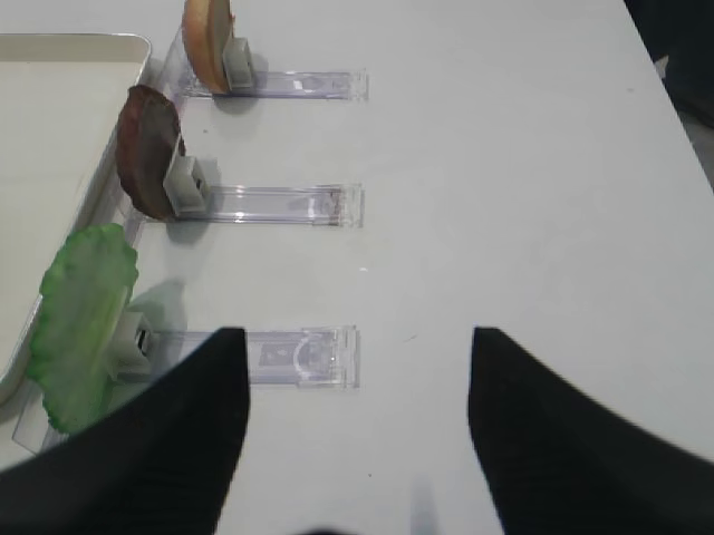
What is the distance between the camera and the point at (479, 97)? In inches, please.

Measured from the camera, the point at (479, 97) is 19.6 inches away.

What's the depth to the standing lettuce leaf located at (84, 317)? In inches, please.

Along the camera's viewing axis, the standing lettuce leaf located at (84, 317) is 11.1 inches out.

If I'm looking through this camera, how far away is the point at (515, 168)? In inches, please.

The point at (515, 168) sits 17.4 inches from the camera.

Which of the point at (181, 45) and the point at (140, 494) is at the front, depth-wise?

Looking at the point at (181, 45) and the point at (140, 494), the camera sits closer to the point at (140, 494).

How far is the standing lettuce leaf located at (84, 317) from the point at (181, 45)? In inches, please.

A straight line from the standing lettuce leaf located at (84, 317) to the point at (181, 45) would be 14.1 inches long.

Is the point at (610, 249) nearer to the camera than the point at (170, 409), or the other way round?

Comparing the point at (170, 409) and the point at (610, 249), the smaller distance from the camera belongs to the point at (170, 409).

